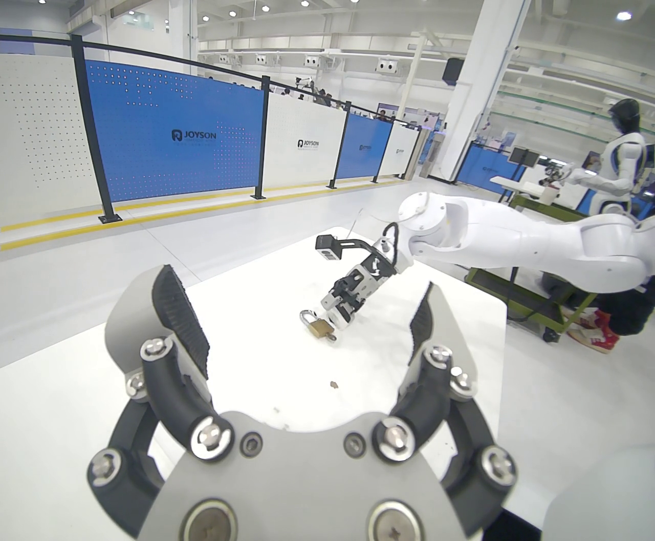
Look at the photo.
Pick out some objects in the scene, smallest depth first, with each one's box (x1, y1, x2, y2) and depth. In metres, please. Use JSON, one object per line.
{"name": "green metal cart", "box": [465, 194, 597, 342], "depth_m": 1.627}
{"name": "blue partition panel", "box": [86, 61, 263, 201], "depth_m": 1.783}
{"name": "white partition panel", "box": [263, 93, 345, 189], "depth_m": 2.858}
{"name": "blue partition panel", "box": [336, 114, 392, 179], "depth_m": 3.757}
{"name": "white partition panel", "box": [379, 122, 419, 176], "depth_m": 4.557}
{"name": "blue partition panel", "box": [456, 144, 525, 194], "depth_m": 5.117}

